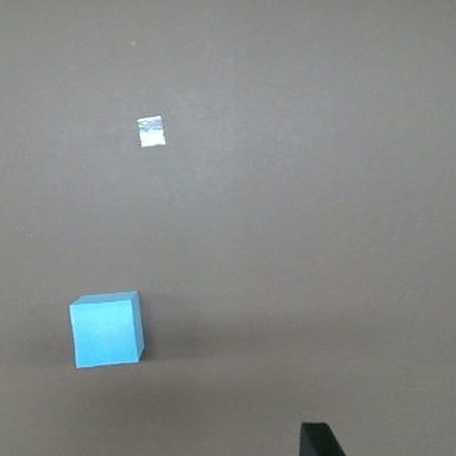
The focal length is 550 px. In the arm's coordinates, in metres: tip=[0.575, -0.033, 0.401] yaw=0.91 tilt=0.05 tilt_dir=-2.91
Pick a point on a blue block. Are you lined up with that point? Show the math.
Blue block: at (106, 319)
Going straight down, the gripper lands at: (182, 264)
Error right in the picture ≈ -0.070 m
Error up in the picture ≈ -0.043 m
Picture right, in the arm's axes = (cos(yaw), sin(yaw)) = (cos(0.91), sin(0.91)) = (0.614, 0.790)
Picture up, in the arm's axes = (-sin(yaw), cos(yaw)) = (-0.790, 0.614)
Move = error right · picture right + error up · picture up = -0.070 · (0.614, 0.790) + (-0.043) · (-0.790, 0.614) = (-0.009, -0.082) m
New position = tip + move = (0.575, -0.033) + (-0.009, -0.082) = (0.566, -0.115) m
Distance to move = √((-0.009)² + (-0.082)²) = 0.082 m
Lined up (within 0.02 m)? 0.082 ≥ 0.02, so no
